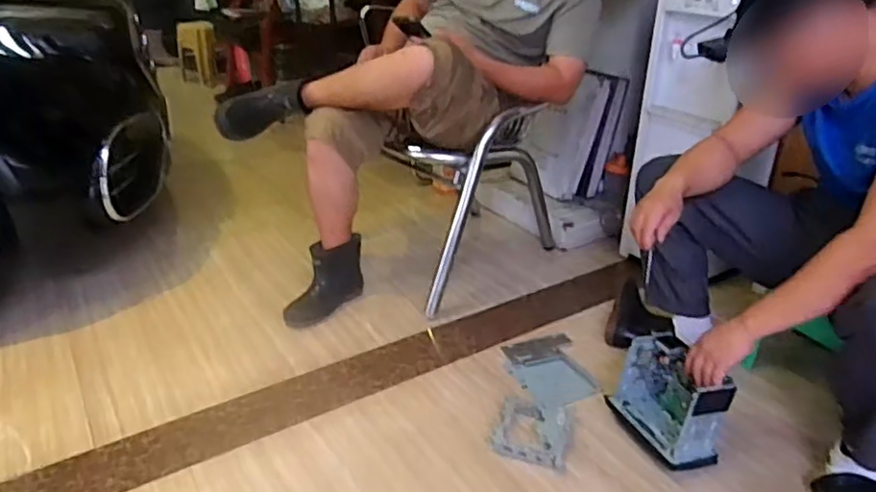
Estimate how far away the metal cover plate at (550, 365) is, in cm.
145.6
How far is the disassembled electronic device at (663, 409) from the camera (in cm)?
123.3
